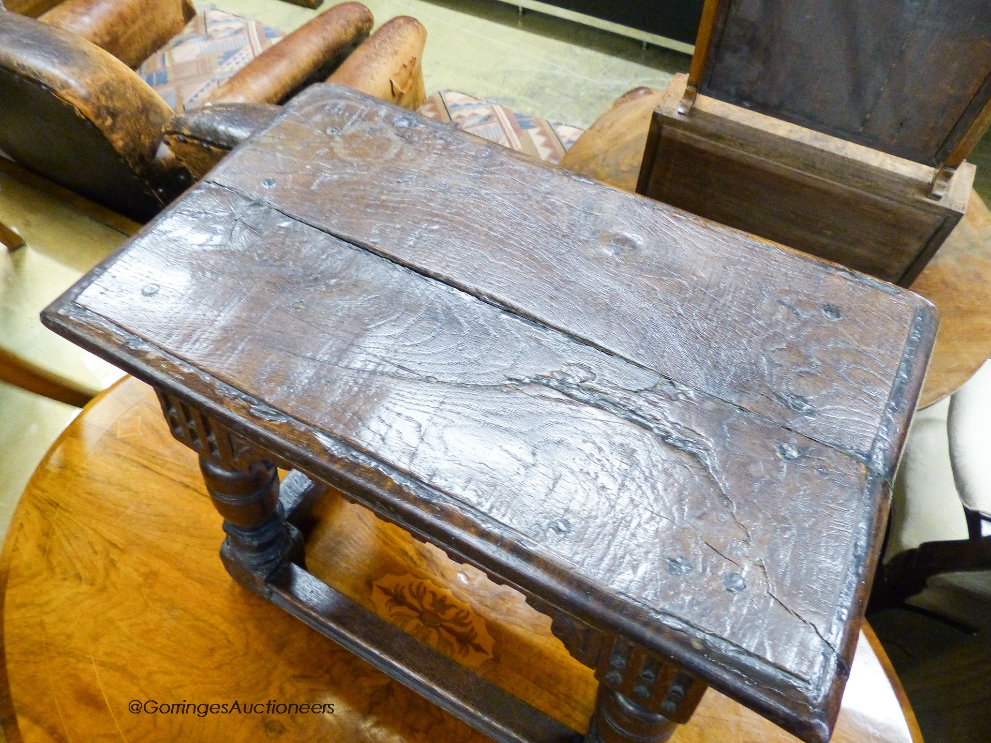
Find which of pixel (86, 63) and the turned stool leg at (238, 494) lies farther from the camera.

pixel (86, 63)

Estimate the depth separation of pixel (241, 184) relative to pixel (272, 423). [mm]

142

distance from camera to pixel (842, 558)? [mm]

799

how far between the turned stool leg at (238, 494) and pixel (272, 423)
[mm]

238

